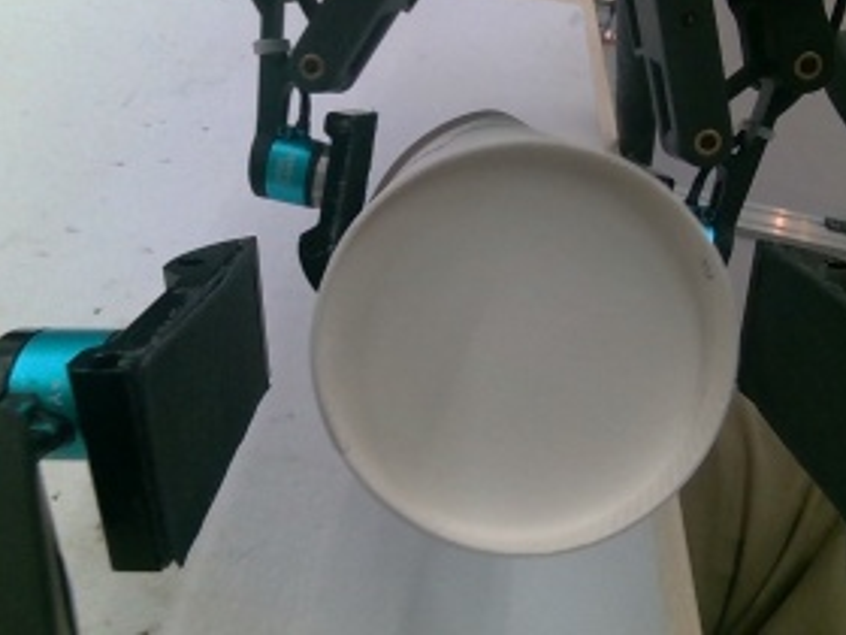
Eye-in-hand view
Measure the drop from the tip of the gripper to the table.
11.2 centimetres
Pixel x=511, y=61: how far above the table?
0.0 centimetres
